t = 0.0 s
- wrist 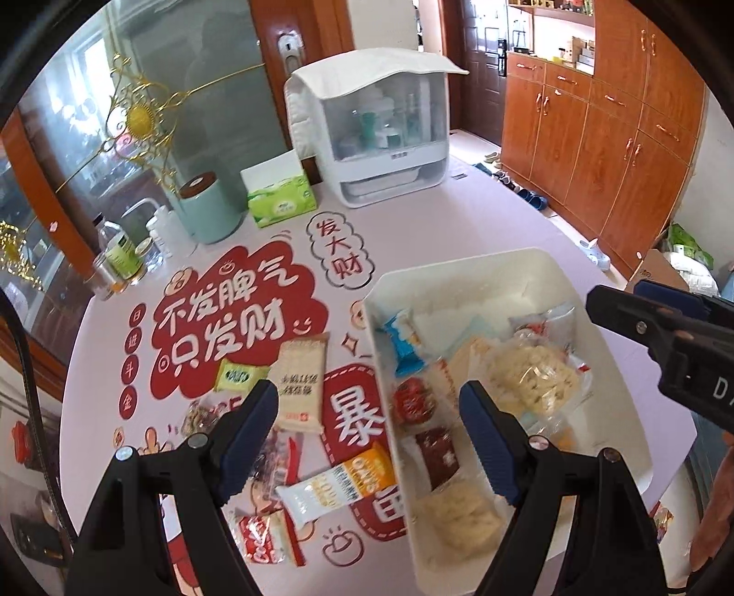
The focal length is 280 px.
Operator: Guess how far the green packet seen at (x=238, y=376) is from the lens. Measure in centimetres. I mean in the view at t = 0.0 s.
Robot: 32.5
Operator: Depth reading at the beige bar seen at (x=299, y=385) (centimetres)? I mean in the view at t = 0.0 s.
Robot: 31.2
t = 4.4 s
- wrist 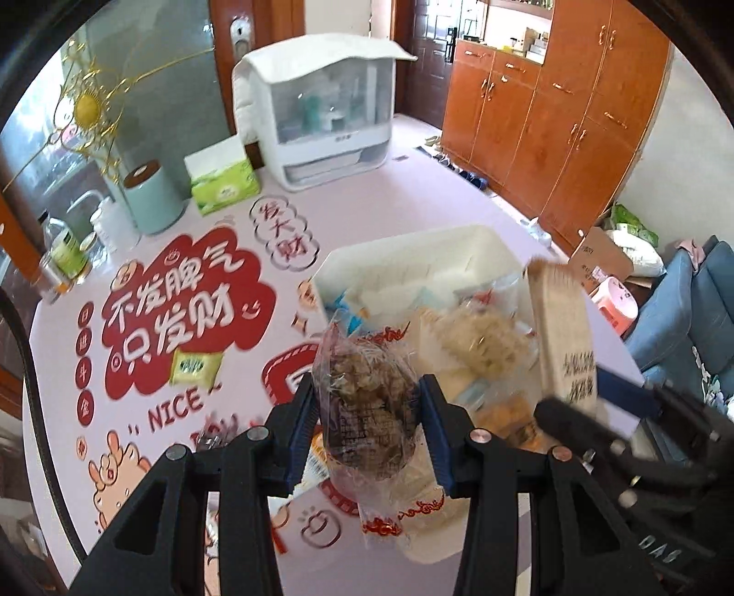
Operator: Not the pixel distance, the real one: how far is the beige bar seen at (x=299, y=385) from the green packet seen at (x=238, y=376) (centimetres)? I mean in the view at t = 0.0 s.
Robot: 8.6
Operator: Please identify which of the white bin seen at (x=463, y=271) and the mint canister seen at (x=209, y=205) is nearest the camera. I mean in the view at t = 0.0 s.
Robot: white bin
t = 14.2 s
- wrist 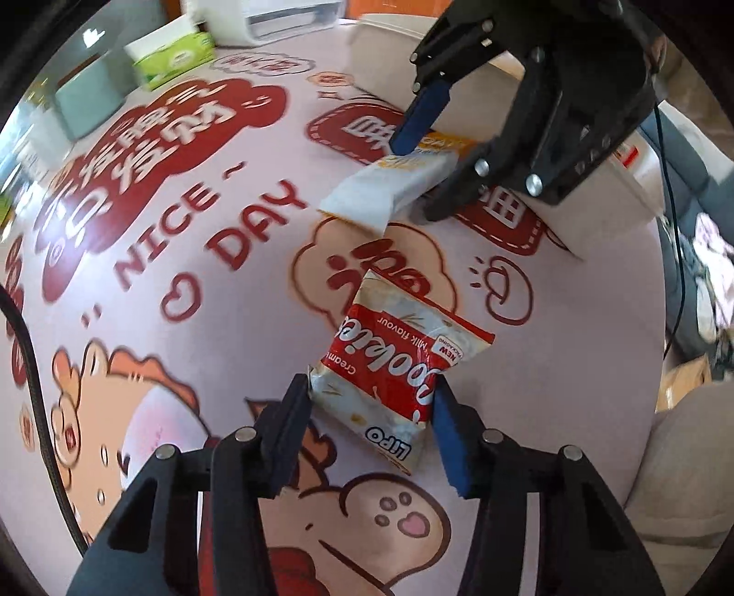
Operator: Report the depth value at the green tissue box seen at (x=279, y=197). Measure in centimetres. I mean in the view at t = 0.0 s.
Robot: 49.6
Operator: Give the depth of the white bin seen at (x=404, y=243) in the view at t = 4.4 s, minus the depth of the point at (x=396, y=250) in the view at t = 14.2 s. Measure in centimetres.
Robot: 16.9
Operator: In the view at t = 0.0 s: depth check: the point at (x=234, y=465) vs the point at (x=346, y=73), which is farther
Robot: point at (x=346, y=73)
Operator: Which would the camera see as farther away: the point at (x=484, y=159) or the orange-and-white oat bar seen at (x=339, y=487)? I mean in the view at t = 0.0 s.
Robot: point at (x=484, y=159)
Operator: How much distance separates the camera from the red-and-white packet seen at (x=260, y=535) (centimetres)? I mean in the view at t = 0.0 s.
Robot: 20.9
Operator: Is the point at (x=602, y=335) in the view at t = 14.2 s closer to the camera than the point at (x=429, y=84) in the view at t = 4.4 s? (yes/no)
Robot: yes
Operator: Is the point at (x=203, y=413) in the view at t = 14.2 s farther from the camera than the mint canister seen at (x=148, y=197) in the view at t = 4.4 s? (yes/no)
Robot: no
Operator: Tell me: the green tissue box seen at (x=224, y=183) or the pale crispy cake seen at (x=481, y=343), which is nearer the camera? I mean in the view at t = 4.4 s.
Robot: pale crispy cake
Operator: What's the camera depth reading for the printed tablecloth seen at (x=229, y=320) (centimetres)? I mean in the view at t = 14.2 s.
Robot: 13.2
